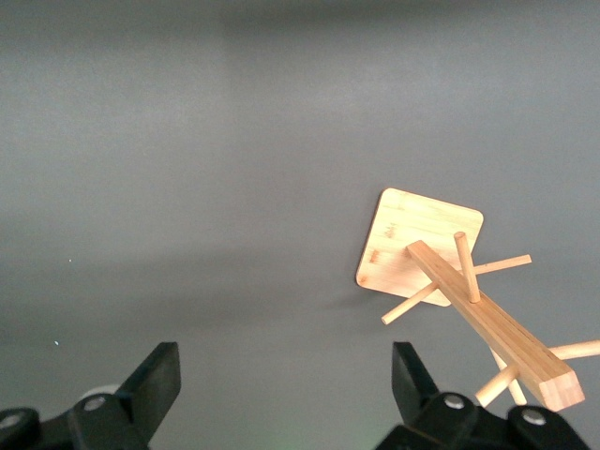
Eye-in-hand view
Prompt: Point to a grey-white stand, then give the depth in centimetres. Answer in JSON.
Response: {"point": null, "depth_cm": null}

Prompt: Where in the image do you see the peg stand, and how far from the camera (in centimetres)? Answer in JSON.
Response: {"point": [450, 272], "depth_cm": 41.9}

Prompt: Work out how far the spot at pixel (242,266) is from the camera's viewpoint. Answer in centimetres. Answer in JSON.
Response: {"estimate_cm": 57.7}

